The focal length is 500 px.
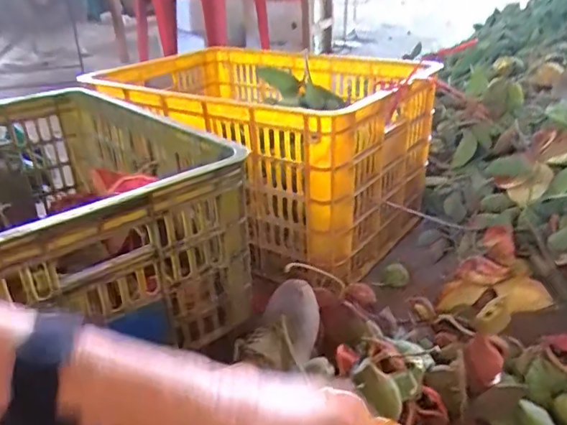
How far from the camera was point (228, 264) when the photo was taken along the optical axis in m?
0.632

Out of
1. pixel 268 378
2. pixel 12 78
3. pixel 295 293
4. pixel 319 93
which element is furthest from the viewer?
pixel 12 78

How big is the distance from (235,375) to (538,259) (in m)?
0.684

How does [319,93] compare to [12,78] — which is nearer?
[319,93]

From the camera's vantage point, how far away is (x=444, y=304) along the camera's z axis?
75.3 centimetres

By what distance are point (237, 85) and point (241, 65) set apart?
51 mm

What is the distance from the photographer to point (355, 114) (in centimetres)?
73.0

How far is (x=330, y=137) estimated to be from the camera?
71.8cm

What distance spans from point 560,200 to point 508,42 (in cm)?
102.4

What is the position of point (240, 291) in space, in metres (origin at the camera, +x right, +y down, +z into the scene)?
(-0.056, 0.103, 0.657)

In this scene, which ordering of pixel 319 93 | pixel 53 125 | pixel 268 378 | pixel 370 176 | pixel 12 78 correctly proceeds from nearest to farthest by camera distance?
pixel 268 378, pixel 370 176, pixel 53 125, pixel 319 93, pixel 12 78

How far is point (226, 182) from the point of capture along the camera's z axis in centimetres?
59.2

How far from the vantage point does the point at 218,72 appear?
134.6 centimetres

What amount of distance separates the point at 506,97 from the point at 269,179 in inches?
24.10

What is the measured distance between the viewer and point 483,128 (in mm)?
1115

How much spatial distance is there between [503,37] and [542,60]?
0.480m

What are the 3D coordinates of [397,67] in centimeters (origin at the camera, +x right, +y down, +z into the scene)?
(23.7, -30.1, 104.7)

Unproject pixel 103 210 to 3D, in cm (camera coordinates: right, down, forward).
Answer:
(-17.6, -0.2, 49.5)

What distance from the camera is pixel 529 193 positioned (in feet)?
3.054

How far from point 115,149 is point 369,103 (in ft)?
1.578

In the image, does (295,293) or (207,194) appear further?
(295,293)

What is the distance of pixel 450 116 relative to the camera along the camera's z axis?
1.206 meters

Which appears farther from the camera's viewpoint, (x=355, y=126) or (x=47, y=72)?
(x=47, y=72)
